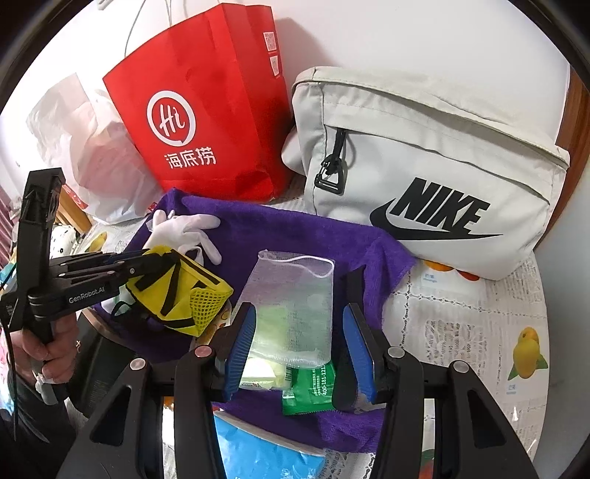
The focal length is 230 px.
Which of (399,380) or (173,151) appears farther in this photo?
(173,151)

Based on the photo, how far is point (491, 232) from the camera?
164 mm

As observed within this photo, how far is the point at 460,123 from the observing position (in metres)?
0.140

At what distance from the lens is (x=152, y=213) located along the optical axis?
304 mm

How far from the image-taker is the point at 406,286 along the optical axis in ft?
0.729

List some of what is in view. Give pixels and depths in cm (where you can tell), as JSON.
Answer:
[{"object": "glossy green sachet", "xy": [308, 387], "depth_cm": 15.6}, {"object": "pale woven canvas bag", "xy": [424, 173], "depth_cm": 16.8}, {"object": "yellow mesh pouch", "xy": [177, 291]}, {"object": "tabletop", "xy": [479, 332], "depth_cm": 17.5}, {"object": "stiff red paper bag", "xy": [207, 125], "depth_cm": 22.3}, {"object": "gauzy drawstring net pouch", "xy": [295, 306]}]

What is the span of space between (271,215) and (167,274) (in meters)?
0.135

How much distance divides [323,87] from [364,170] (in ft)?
0.295

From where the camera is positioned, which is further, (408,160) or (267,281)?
(267,281)

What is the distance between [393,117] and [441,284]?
0.180 m

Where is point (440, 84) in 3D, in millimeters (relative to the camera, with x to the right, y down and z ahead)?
(151, -178, 158)

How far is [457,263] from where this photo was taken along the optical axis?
0.207 metres

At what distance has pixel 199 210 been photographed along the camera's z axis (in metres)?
0.301

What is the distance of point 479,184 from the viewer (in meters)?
0.151

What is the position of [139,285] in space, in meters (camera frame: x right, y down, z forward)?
(-0.157, 0.034, 0.180)

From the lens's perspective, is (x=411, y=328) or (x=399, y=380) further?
(x=411, y=328)

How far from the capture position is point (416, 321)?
19.8 centimetres

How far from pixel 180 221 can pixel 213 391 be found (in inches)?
9.49
